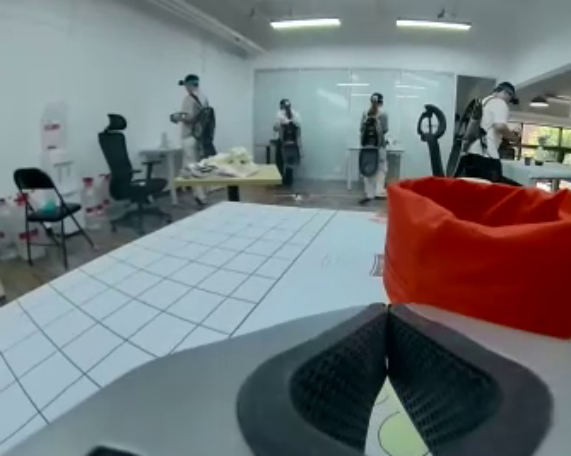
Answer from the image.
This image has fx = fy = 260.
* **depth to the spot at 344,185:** 15.9 ft
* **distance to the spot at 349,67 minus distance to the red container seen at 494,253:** 14.3 ft
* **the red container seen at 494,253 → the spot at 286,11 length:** 19.6 ft
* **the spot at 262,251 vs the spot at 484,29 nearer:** the spot at 262,251
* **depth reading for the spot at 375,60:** 13.8 ft
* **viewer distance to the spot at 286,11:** 13.9 ft
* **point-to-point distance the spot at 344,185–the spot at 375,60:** 8.6 ft
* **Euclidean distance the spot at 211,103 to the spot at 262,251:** 15.7 ft
